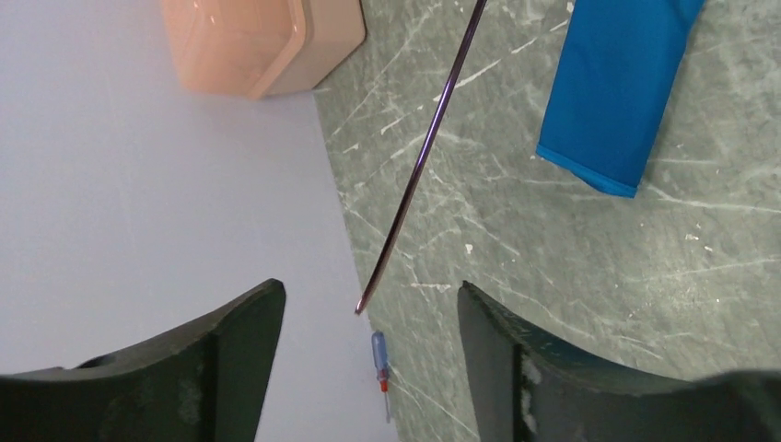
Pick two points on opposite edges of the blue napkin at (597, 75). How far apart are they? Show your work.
Real size ≈ 8.8 cm
Opposite edges: (559, 62), (666, 100)
Apparent size = √((666 - 559)² + (100 - 62)²) = 114 px
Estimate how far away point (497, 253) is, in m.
0.449
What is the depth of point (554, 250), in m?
0.390
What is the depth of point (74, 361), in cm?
5.9
